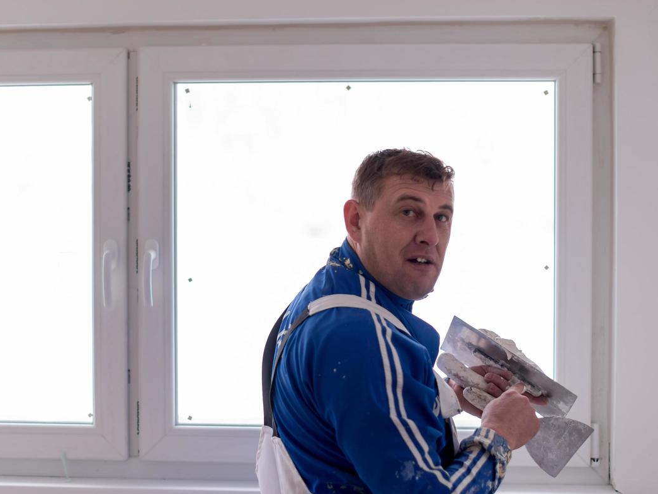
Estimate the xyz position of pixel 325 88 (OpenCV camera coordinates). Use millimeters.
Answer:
(-11, -413, 1658)

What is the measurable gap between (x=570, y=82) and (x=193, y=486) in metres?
1.41

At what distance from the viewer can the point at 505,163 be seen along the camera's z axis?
167 centimetres

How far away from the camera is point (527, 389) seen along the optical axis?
123cm

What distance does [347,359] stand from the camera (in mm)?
892

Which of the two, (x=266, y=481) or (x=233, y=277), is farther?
(x=233, y=277)

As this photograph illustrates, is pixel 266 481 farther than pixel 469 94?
No

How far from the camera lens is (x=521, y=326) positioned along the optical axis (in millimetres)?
1665

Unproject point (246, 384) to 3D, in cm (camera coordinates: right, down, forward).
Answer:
(-22, 37, 168)

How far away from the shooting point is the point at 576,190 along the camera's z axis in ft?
5.33

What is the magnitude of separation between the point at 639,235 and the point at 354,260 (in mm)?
894

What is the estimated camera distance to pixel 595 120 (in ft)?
5.43

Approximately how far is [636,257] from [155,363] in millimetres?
1248

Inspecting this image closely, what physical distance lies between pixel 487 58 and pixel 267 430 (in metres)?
1.07

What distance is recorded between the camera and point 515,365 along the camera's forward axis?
122 centimetres

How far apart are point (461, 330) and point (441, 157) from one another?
58 cm

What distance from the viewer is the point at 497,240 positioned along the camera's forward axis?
1670 millimetres

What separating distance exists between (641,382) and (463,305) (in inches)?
18.3

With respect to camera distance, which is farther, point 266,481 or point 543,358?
point 543,358

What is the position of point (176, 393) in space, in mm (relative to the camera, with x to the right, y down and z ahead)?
(-411, 395, 1670)

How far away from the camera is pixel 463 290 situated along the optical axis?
167 centimetres
